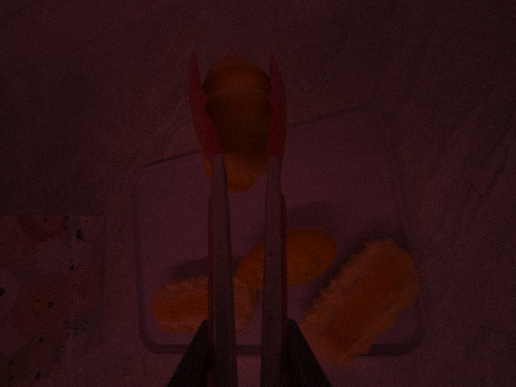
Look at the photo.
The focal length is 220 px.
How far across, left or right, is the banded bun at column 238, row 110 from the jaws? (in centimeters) Left by 0.4 cm
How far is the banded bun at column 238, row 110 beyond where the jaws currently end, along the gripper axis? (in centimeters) 7.1 cm
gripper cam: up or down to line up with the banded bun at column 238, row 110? Up
